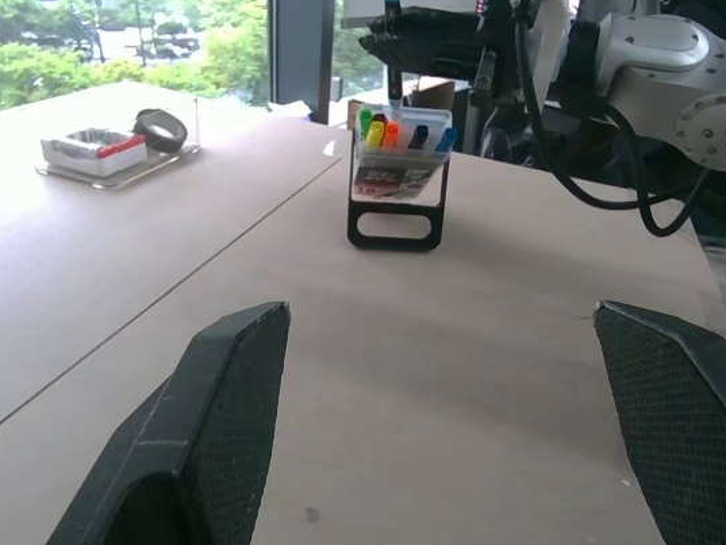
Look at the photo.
Checking: how far is the pen holder at (398,183) from the spot at pixel (380,258)?
=> 6.1cm
what is distance of the pen holder at (398,183) to the camera
=> 40.4cm
I'm trying to figure out how much farther back the spot at pixel (215,145) is than the spot at pixel (380,258). Any idea?
=> 17.4cm
Guess how far the spot at pixel (634,369) is from the lens.
=> 8.5cm
What's nearer the camera in this picture, the spot at pixel (536,496) or the spot at pixel (698,341)?
=> the spot at pixel (698,341)
Distance from camera to the spot at pixel (331,519): does it exceed 50cm? Reply YES or NO.
=> NO
Tell me the distance from the viewpoint to the spot at pixel (329,461).
=> 25.1cm
